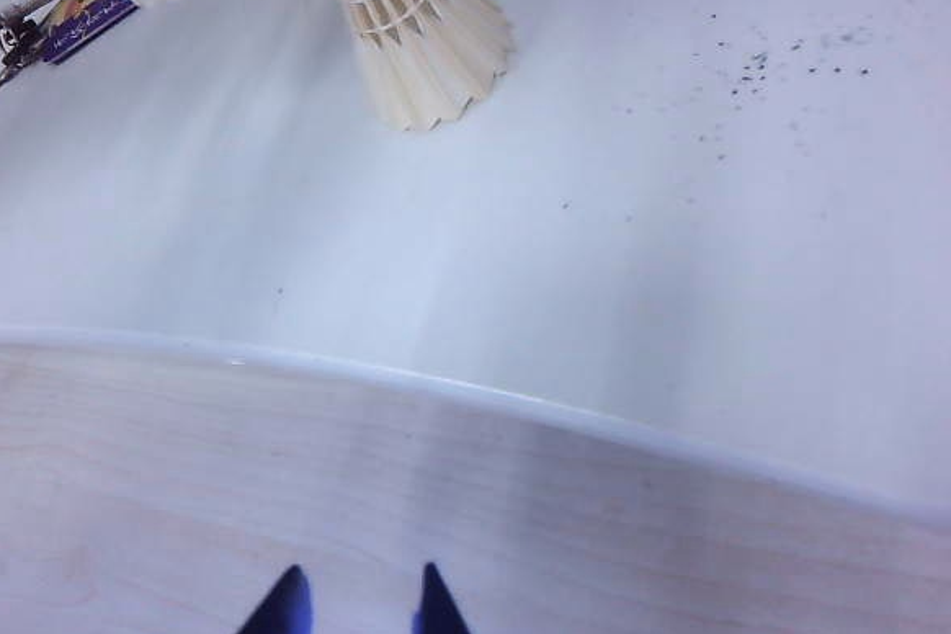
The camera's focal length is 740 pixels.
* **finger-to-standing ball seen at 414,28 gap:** 20.0 cm
